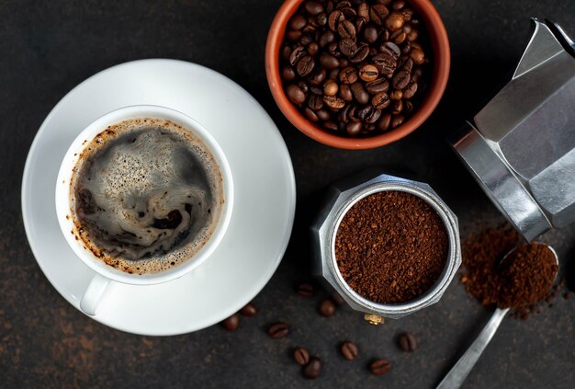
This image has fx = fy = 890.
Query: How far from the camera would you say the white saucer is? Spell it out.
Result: forty-seven centimetres
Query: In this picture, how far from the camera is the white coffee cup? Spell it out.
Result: forty-three centimetres
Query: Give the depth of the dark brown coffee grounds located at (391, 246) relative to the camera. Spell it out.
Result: forty-seven centimetres
